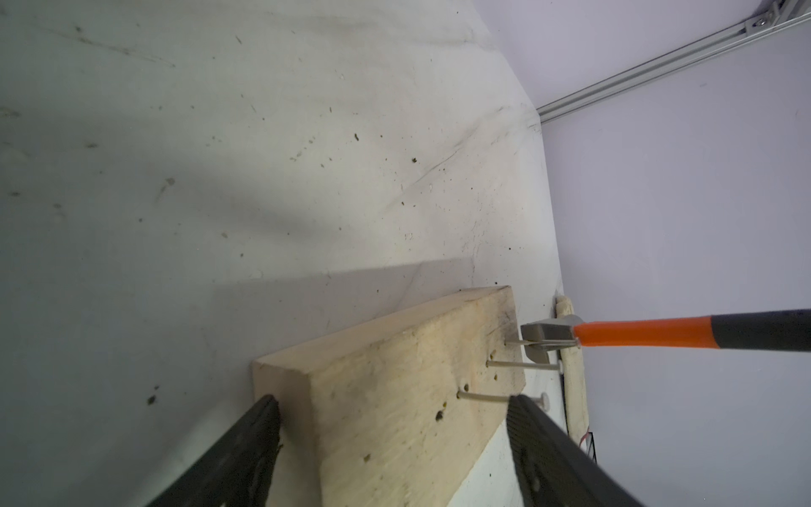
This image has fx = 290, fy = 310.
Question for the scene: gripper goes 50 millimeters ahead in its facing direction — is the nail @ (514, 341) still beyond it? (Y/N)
Y
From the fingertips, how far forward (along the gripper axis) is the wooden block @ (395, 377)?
1.8 centimeters
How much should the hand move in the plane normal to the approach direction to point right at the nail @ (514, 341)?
9.1 centimeters right, then 7.4 centimeters down
